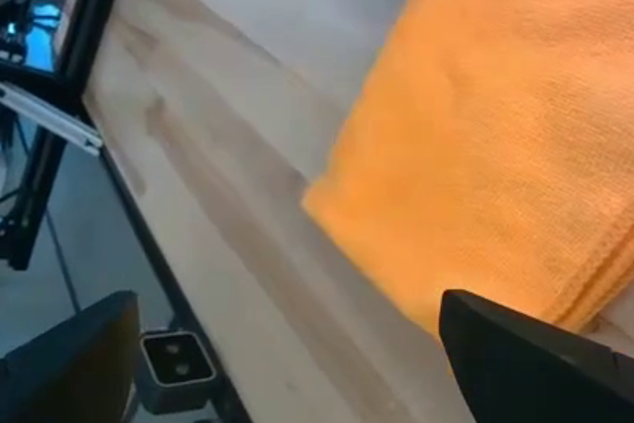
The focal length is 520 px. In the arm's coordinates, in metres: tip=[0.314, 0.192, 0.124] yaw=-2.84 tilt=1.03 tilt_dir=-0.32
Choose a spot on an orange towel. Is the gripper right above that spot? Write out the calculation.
Orange towel: at (549, 132)
Spot straight below the gripper: (559, 313)
Offset right in the image ~ 0.003 m
Offset up in the image ~ 0.066 m
Image right, in the arm's axes = (cos(yaw), sin(yaw)) = (cos(-2.84), sin(-2.84)) = (-0.955, -0.297)
Image up, in the arm's axes = (-sin(yaw), cos(yaw)) = (0.297, -0.955)
Move = offset right * image right + offset up * image up = 0.003 * (-0.955, -0.297) + 0.066 * (0.297, -0.955) = (0.017, -0.064) m
Target = tip + move = (0.314, 0.192) + (0.017, -0.064) = (0.331, 0.128) m
Length of the move = sqrt(0.017**2 + (-0.064)**2) = 0.066 m
Lined up (within 0.02 m)? 0.066 >= 0.02, so no
